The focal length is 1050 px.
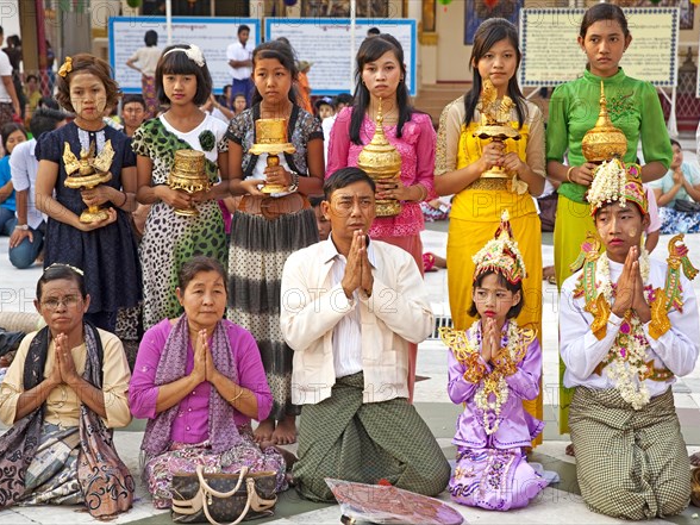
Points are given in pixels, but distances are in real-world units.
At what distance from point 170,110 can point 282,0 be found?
46.2 ft

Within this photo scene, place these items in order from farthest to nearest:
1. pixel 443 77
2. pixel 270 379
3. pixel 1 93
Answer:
pixel 443 77
pixel 1 93
pixel 270 379

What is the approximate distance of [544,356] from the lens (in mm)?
5936

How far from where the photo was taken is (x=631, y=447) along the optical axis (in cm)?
383

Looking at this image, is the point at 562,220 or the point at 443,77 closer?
the point at 562,220

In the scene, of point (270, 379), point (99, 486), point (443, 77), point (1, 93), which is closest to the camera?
point (99, 486)

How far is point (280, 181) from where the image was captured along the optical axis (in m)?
4.14

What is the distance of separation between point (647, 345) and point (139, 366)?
6.13ft

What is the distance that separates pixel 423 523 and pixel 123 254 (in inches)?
71.7

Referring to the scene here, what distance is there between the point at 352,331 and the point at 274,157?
763mm

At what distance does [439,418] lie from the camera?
4.83 m

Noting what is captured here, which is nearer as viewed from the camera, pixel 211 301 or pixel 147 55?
pixel 211 301

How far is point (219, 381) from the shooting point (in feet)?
12.5

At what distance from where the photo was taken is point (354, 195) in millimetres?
3863

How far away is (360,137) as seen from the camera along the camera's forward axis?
4.26 metres

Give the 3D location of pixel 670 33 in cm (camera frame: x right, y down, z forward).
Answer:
(357, -254, 1168)

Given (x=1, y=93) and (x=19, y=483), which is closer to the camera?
(x=19, y=483)

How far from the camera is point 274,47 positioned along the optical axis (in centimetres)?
425

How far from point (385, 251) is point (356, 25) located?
27.4 ft

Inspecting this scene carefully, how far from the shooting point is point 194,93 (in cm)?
436

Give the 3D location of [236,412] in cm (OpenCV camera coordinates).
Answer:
(-43, 57, 396)

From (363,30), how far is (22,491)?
9.00m

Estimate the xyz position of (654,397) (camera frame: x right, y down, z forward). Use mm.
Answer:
(1137, 503, 3923)
